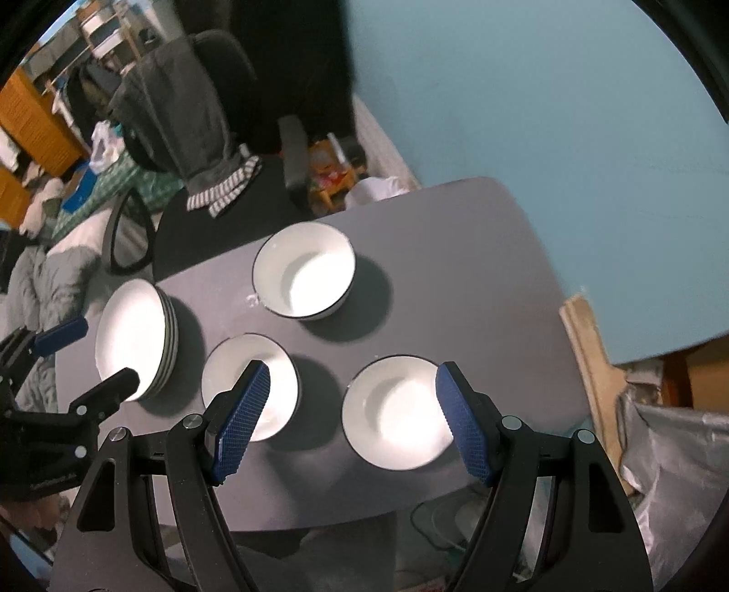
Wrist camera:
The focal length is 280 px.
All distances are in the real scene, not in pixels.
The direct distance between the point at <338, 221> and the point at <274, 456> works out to twelve inches.
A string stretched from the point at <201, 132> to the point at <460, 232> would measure twenty-eight inches.
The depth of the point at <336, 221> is fourteen inches.
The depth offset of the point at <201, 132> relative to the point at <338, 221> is nine inches.
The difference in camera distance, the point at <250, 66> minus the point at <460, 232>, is four inches.
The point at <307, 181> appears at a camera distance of nineteen inches.
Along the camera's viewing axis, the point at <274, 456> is eleven inches out.
